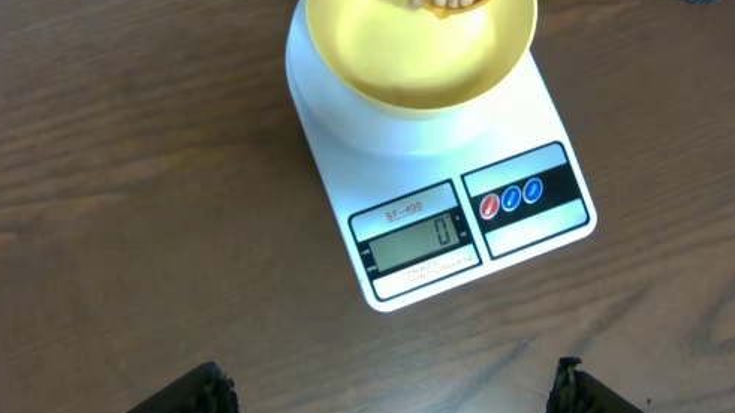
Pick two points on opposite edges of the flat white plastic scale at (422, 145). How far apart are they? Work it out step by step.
Physical size ≈ 14.9 cm
Opposite edges: (317, 165), (542, 84)
Apparent size = √((542 − 317)² + (165 − 84)²) = 239 px
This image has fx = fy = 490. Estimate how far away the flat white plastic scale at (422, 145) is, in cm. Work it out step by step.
Distance from the camera = focal length × physical size / apparent size = 490 × 14.9 / 239 = 30.5 cm
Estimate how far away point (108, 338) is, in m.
0.298
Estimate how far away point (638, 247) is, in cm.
31.3
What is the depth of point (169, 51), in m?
0.330
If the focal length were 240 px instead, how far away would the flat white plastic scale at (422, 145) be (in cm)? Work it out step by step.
Distance from the camera = focal length × physical size / apparent size = 240 × 14.9 / 239 = 15.0 cm
